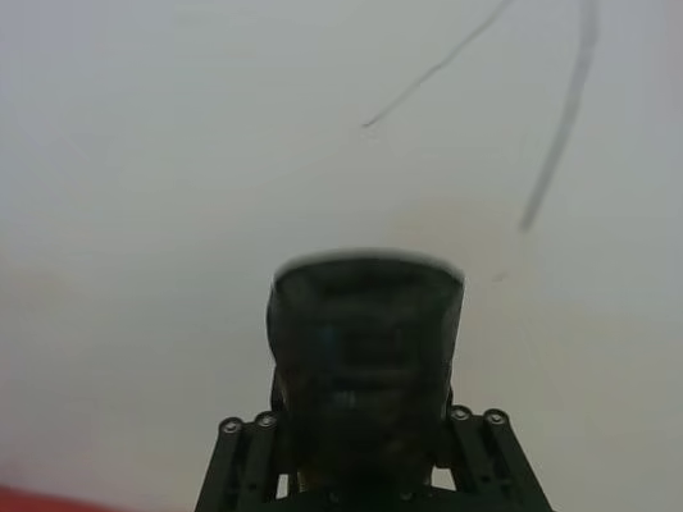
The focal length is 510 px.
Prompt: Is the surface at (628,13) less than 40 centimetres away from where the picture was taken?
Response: Yes.

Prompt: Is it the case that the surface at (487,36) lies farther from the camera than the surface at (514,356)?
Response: No.

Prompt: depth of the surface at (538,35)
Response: Roughly 19.6 centimetres from the viewpoint.

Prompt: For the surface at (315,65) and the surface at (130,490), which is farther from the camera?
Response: Looks like the surface at (130,490).

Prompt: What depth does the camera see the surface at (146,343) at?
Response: Depth: 29.3 centimetres.

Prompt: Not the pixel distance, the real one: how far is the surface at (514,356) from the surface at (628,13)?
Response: Approximately 15.4 centimetres.

